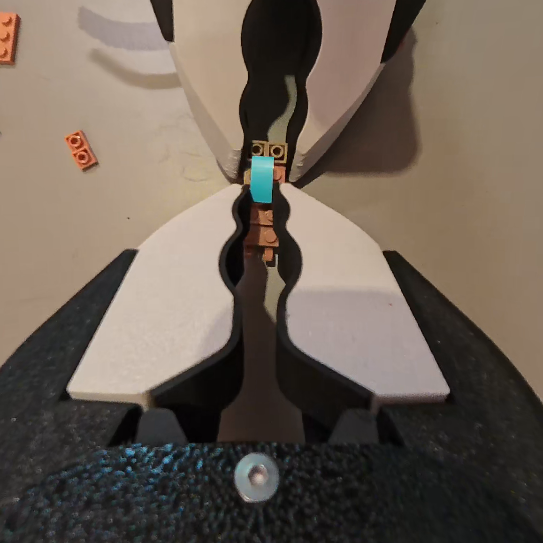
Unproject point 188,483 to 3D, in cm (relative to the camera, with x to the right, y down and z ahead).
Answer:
(-1.1, 2.6, 5.3)

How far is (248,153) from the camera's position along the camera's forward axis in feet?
0.471

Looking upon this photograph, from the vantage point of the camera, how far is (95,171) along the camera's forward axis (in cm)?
16.0

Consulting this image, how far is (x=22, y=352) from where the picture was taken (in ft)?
0.232

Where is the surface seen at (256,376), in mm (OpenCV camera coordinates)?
(-7, 40, 161)

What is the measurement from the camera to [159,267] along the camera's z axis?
0.291ft

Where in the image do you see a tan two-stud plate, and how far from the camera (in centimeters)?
(270, 149), 14.3 centimeters

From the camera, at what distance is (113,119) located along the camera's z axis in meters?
0.160

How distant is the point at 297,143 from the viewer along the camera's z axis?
13.2 centimetres

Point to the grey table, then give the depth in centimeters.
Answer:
[470, 208], 16.3 centimeters

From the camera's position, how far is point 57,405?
0.064 meters

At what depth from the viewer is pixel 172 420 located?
6.2cm
